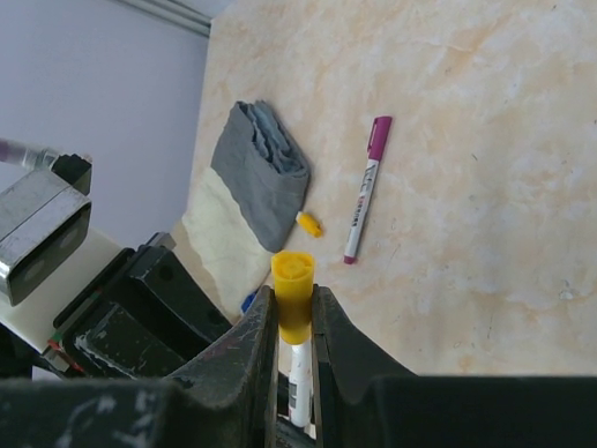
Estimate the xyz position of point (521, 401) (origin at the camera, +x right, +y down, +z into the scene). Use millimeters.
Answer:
(17, 13, 33)

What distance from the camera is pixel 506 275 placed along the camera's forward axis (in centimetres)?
30.2

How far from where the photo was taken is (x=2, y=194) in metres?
0.162

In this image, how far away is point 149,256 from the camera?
21.2cm

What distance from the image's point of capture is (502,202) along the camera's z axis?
0.312m

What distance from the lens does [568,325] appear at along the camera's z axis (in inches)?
10.39

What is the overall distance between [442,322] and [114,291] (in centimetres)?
23.8

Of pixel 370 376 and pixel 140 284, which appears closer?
pixel 370 376

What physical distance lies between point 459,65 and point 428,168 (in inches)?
3.34

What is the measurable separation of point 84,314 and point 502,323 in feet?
0.830

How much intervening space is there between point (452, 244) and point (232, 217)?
325mm

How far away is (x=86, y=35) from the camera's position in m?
0.791

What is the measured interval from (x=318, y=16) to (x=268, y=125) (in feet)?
0.467

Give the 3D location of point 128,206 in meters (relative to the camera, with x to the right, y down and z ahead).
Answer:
(-0.305, -0.032, 0.822)

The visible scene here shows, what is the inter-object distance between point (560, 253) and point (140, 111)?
0.758 meters

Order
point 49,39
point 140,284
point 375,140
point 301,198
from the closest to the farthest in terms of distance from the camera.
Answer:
point 140,284 < point 375,140 < point 301,198 < point 49,39

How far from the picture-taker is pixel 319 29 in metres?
0.540

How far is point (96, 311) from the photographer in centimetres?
19.4

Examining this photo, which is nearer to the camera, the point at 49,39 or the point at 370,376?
the point at 370,376

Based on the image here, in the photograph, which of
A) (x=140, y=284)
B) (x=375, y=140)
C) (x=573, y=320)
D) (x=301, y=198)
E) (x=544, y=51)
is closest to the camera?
(x=140, y=284)

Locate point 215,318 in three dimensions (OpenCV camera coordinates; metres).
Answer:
(-0.040, 0.046, 0.221)

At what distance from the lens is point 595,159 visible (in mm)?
266
